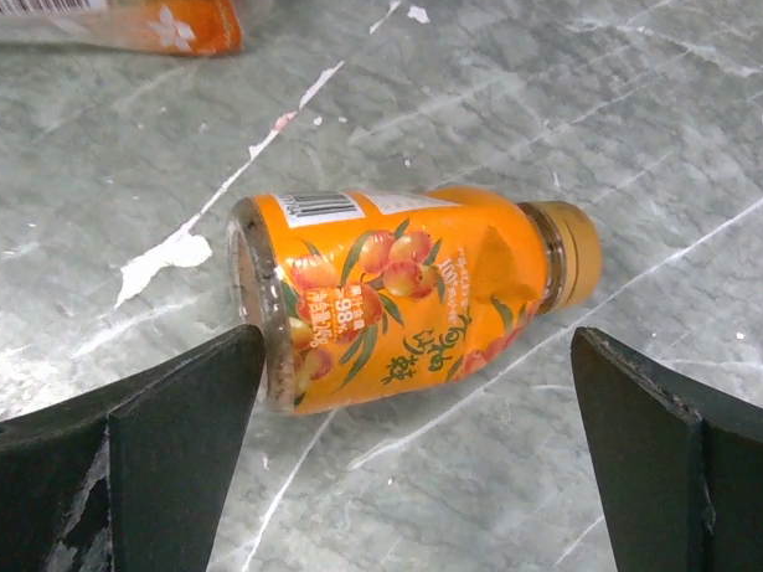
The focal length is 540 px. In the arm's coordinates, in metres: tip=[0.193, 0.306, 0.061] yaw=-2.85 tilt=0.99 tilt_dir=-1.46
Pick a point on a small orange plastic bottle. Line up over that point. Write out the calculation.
Small orange plastic bottle: pixel (398, 293)
Spot straight below the gripper: (417, 339)
Offset right in the image ≈ -0.006 m
Offset up in the image ≈ 0.012 m
Image right, in the arm's axes = (cos(yaw), sin(yaw)) = (cos(-2.85), sin(-2.85)) = (-0.958, -0.287)
Image up, in the arm's axes = (-sin(yaw), cos(yaw)) = (0.287, -0.958)
Move = offset right × image right + offset up × image up = -0.006 × (-0.958, -0.287) + 0.012 × (0.287, -0.958) = (0.009, -0.010) m
New position = tip + move = (0.193, 0.306) + (0.009, -0.010) = (0.202, 0.296) m
Length of the move = √(0.009² + (-0.010)²) = 0.013 m
Lined up before moving (within 0.02 m)? 0.013 < 0.02, so yes
